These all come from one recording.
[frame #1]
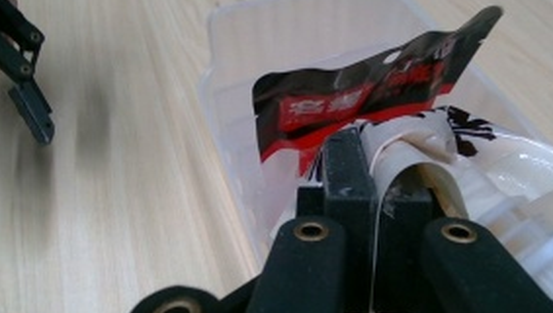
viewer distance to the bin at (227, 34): 279 millimetres
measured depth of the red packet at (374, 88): 187 millimetres
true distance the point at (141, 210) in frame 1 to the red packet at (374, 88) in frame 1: 183 millimetres
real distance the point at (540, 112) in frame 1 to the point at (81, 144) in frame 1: 358 millimetres
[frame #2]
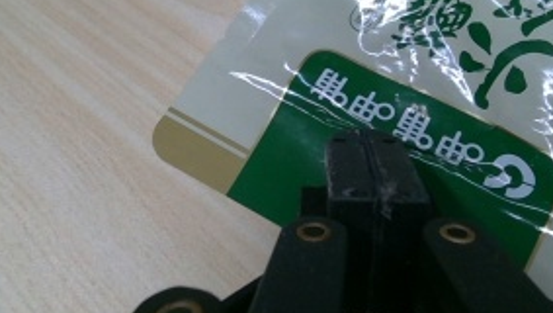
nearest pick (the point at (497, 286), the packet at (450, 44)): The point at (497, 286)
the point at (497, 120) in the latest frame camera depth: 116 millimetres
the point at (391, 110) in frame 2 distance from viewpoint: 121 millimetres
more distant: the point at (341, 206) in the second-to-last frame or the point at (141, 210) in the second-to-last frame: The point at (141, 210) in the second-to-last frame
